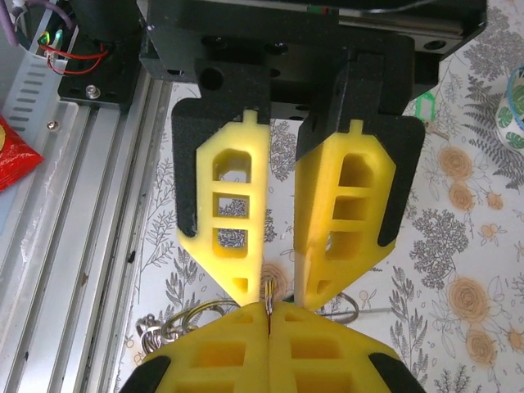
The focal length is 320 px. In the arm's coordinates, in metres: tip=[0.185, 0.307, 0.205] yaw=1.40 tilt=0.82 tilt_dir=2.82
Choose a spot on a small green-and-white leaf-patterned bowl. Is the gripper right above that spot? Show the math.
Small green-and-white leaf-patterned bowl: pixel (510, 114)
Going straight down, the gripper lands at: (232, 320)
Error right in the picture ≈ 0.281 m
Error up in the picture ≈ 0.193 m
Picture right, in the arm's axes = (cos(yaw), sin(yaw)) = (cos(1.40), sin(1.40)) = (0.170, 0.985)
Picture up, in the arm's axes = (-sin(yaw), cos(yaw)) = (-0.985, 0.170)
Move = error right × picture right + error up × picture up = 0.281 × (0.170, 0.985) + 0.193 × (-0.985, 0.170) = (-0.142, 0.310) m
Goal = tip + move = (0.185, 0.307) + (-0.142, 0.310) = (0.043, 0.617) m
Distance to move = √((-0.142)² + 0.310²) = 0.341 m
Lined up (within 0.02 m)? 0.341 ≥ 0.02, so no
